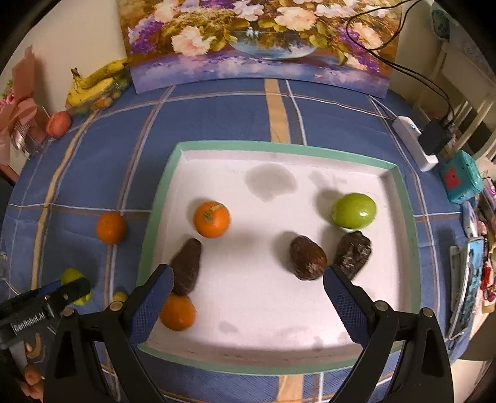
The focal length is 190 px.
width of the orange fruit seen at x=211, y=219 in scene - 33 millimetres.
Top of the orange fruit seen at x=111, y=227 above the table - 27 millimetres.
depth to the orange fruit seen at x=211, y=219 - 164 millimetres.
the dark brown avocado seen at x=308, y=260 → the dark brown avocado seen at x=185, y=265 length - 104 millimetres.
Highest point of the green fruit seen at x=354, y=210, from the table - 35 millimetres.
